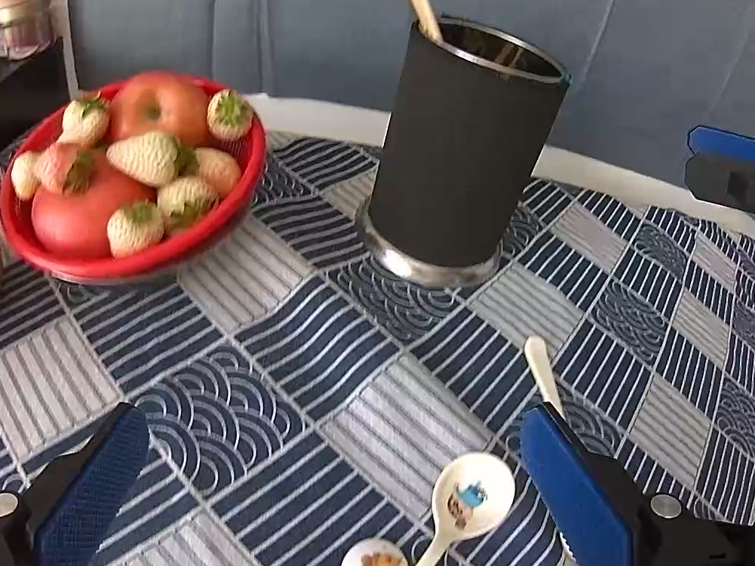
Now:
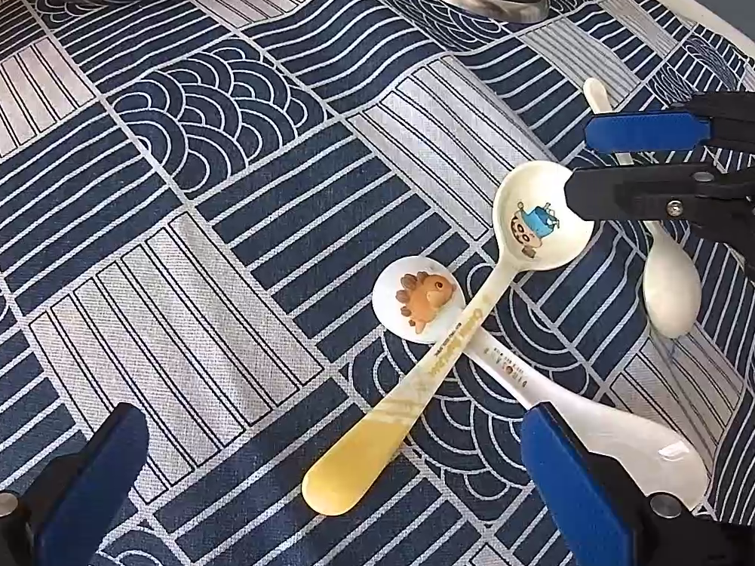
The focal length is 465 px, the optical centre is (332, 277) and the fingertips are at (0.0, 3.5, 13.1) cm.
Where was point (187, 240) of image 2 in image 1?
[206, 531]
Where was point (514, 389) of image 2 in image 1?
out of view
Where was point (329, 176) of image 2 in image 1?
[308, 479]
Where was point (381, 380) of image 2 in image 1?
out of view
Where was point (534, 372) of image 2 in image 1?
out of view
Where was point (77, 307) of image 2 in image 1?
out of view
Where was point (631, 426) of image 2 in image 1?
out of view
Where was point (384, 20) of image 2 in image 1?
[350, 324]
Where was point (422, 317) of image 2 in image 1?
out of view
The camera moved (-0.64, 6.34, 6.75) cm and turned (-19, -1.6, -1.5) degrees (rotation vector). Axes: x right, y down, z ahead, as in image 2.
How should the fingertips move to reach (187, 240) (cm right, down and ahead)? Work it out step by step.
Same point in image 1: (206, 531)
Lens distortion: too large to triangulate
Estimated depth ≈ 15.5 cm
Right of the camera ≈ -5.0 cm
Down from the camera ≈ -1.3 cm
From the fingertips = (right, down, depth) - fingertips = (-5.0, -1.3, 15.5) - (0.0, 3.5, 13.1) = (-5.0, -4.8, 2.4) cm
Would the fingertips close on that exact spot? no
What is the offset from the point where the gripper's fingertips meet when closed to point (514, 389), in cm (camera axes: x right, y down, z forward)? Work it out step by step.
Same point in image 1: out of view, so can't triangulate
Estimated depth ≈ 14.3 cm
Right of the camera ≈ 6.1 cm
Down from the camera ≈ 3.7 cm
From the fingertips = (right, down, depth) - fingertips = (6.1, 3.7, 14.3) - (0.0, 3.5, 13.1) = (6.1, 0.2, 1.2) cm
Would the fingertips close on that exact spot? no
